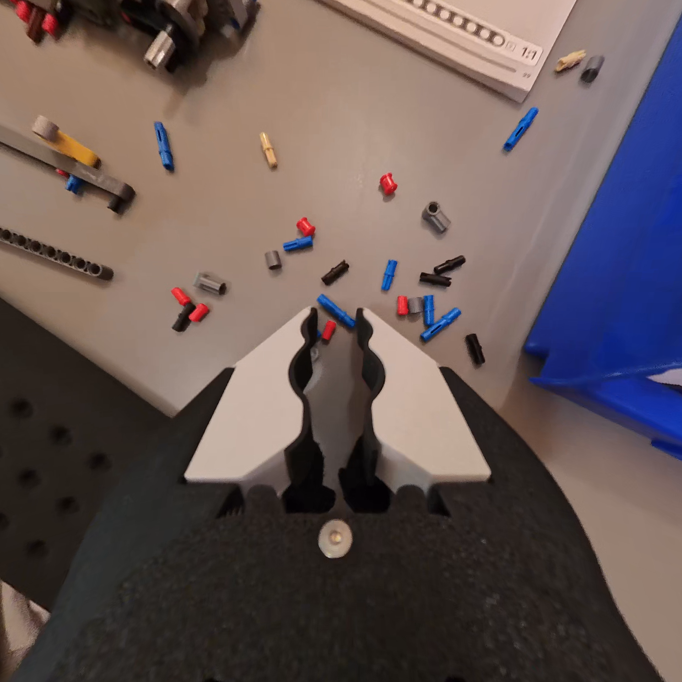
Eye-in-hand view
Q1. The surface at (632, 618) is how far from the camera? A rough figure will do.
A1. 0.15 m

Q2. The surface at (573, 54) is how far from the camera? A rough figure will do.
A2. 0.15 m

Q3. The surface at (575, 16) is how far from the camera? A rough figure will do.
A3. 0.16 m

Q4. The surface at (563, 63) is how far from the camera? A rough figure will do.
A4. 0.15 m

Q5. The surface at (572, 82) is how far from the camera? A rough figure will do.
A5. 0.16 m

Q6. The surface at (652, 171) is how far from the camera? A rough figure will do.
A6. 0.12 m

